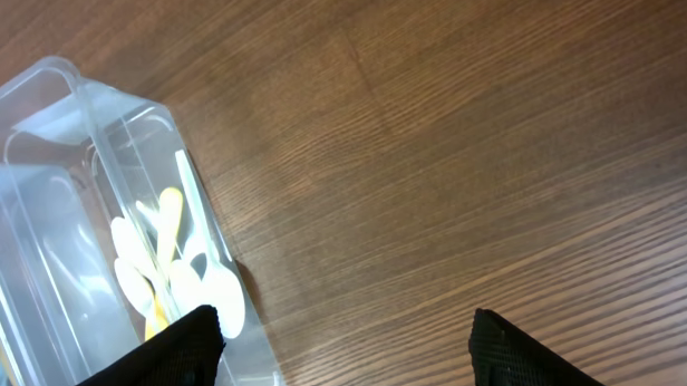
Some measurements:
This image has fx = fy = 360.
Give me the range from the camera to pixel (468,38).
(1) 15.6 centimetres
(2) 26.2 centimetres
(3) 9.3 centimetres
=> (2)
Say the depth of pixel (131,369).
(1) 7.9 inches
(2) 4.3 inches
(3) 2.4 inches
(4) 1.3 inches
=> (3)
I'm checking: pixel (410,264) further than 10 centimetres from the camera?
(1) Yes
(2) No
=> (1)
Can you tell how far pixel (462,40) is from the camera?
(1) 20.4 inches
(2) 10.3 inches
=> (2)
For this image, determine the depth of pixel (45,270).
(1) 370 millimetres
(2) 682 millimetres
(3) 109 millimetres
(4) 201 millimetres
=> (1)
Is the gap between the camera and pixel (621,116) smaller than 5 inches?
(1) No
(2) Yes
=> (1)
